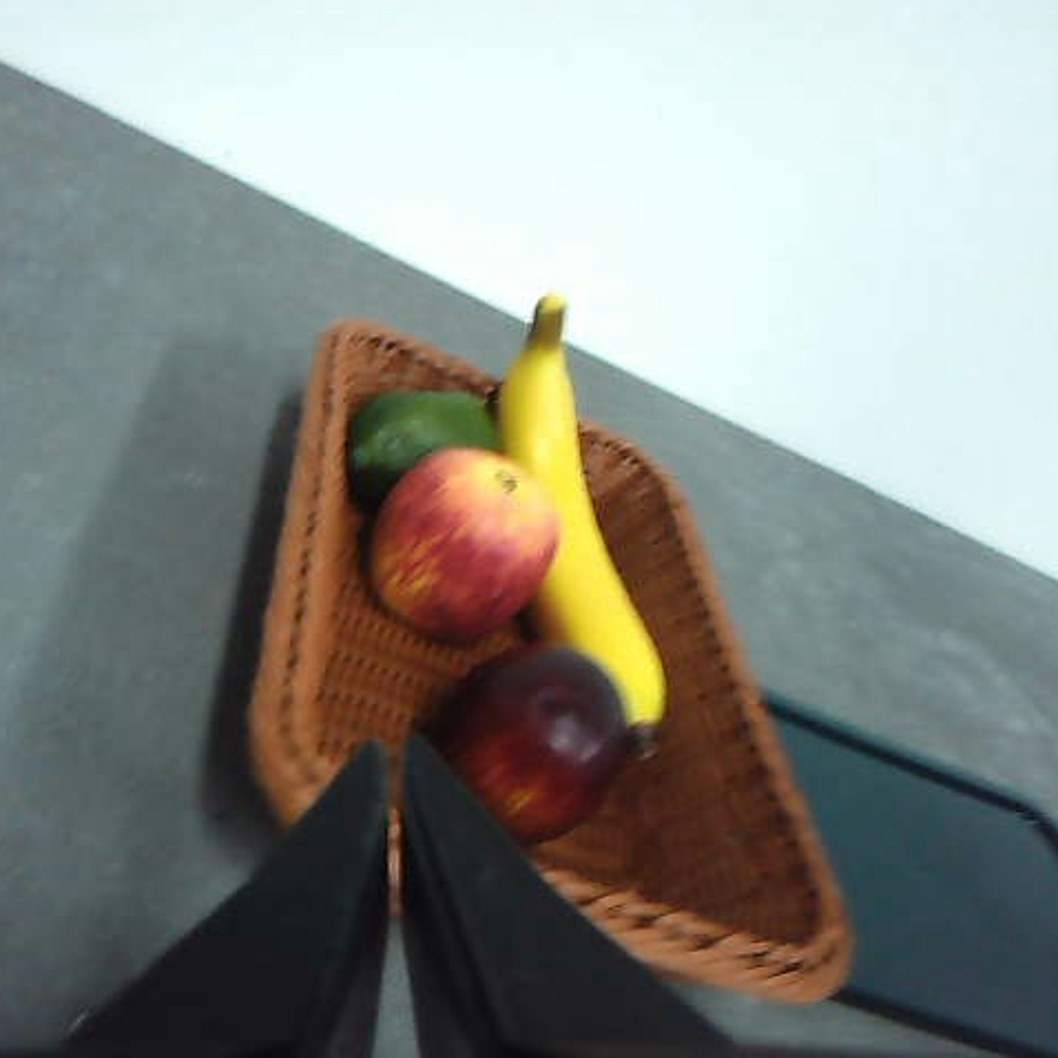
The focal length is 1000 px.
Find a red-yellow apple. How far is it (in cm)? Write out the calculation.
Position in the image: (470, 527)
Endpoints: (412, 625), (511, 460)
Size in pixels = sqrt((511 - 412)^2 + (625 - 460)^2) = 192 px
Actual size ≈ 7.4 cm
Depth = focal length * actual size / size in pixels = 1000 * 7.4 / 192 = 38.5 cm
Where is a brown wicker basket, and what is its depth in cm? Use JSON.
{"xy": [700, 868], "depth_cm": 34.3}
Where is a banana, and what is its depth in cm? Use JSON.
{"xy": [583, 605], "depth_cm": 40.3}
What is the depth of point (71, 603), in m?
0.340
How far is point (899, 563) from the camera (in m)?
0.760
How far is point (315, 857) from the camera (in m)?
0.092
